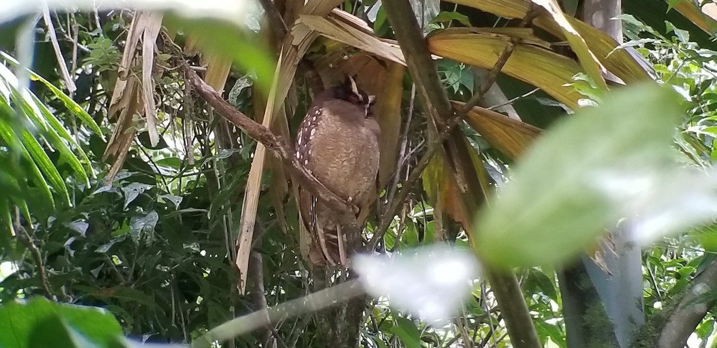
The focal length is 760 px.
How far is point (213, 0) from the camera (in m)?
0.736
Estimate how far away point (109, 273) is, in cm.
198.8
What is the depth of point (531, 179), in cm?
66.1
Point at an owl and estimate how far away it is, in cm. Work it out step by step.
Pixel: (337, 165)
Edges: (325, 264), (347, 76)
Span in the image = √((347 − 325)² + (264 − 76)²) = 189 px
Real span ≈ 40.6 cm
Depth = focal length × real span ÷ span in the image = 760 × 40.6 ÷ 189 = 163.3 cm
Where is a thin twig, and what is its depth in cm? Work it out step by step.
Pixel: (269, 142)
Edges: (183, 68), (355, 222)
Span in the image = √((355 − 183)² + (222 − 68)²) = 231 px
Real span ≈ 41.1 cm
Depth = focal length × real span ÷ span in the image = 760 × 41.1 ÷ 231 = 135.2 cm
